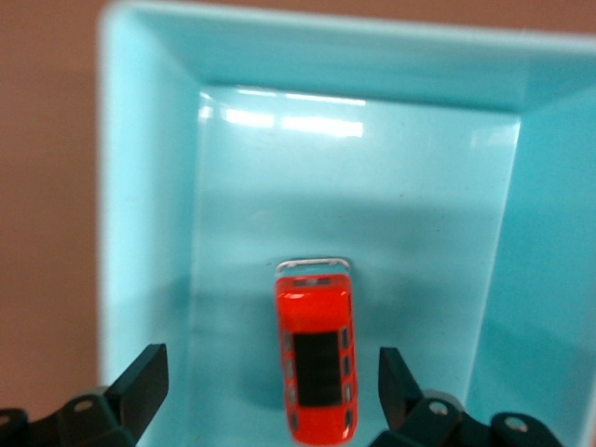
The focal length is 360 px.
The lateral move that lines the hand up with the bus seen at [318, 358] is 22 millimeters to the right.
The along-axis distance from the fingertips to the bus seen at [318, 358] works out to 43 millimeters.
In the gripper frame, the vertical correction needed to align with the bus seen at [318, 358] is 24 millimeters down.
